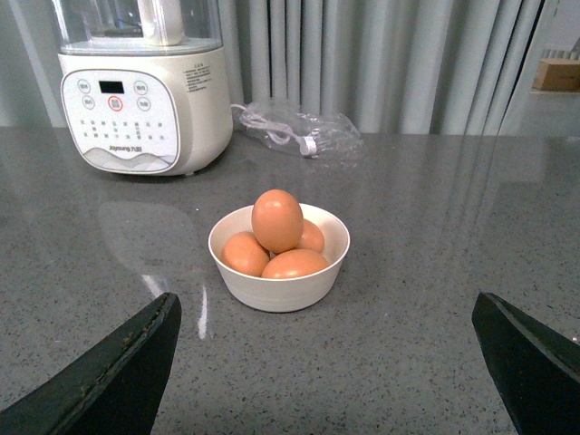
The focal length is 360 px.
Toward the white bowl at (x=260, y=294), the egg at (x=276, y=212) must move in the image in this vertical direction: down.
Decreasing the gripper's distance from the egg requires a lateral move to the left.
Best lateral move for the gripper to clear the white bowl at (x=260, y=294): right.
